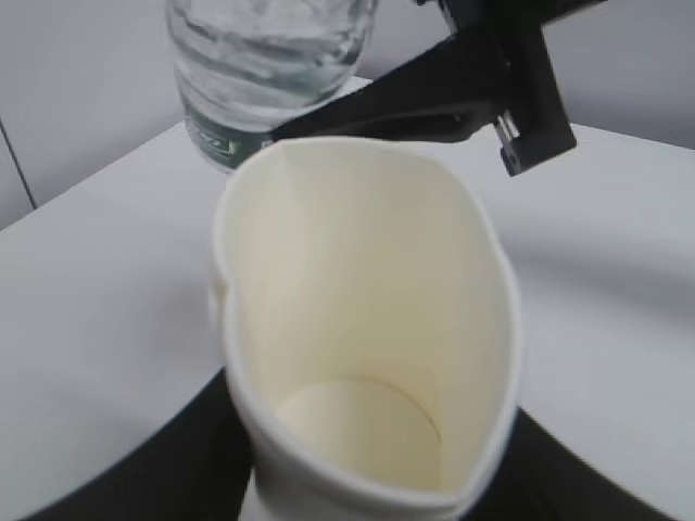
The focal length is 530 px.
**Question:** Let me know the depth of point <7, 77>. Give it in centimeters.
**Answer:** Around 42 centimetres.

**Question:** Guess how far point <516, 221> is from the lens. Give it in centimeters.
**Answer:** Around 46 centimetres.

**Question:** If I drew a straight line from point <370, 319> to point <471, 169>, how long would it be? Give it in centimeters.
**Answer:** Around 39 centimetres.

